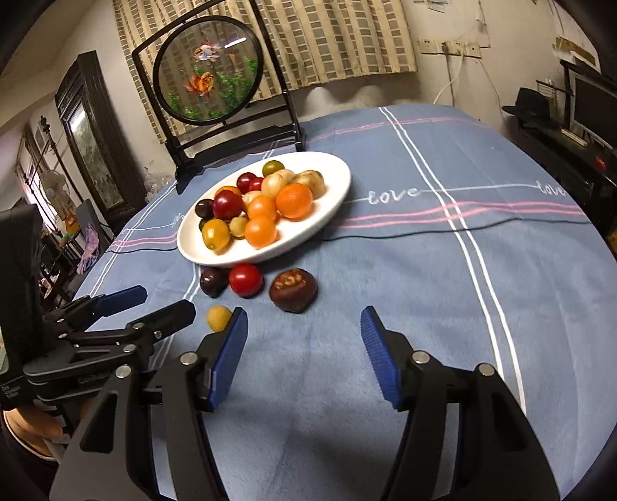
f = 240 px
I need the width of the red tomato at column 245, row 277. Answer in centimeters. A rough figure will do. Tell me briefly.
Answer:
Just about 3 centimeters.
Would the dark fruit at column 294, row 288 go between two walls 6 centimeters apart? True or false?
Answer:
True.
What's the depth of the red tomato at column 245, row 277 in this frame in centimeters? A rough figure will do. Tell me briefly.
Answer:
Depth: 22 centimeters.
how far apart the cloth at column 288, row 400 and the red tomato at column 245, row 277
Answer in centimeters. A rough figure will do. Tell me briefly.
Answer:
roughly 12 centimeters
If you measured from the camera, would the dark fruit at column 294, row 288 or the cloth at column 288, row 400 be closer? Tell me briefly.
Answer:
Looks like the cloth.
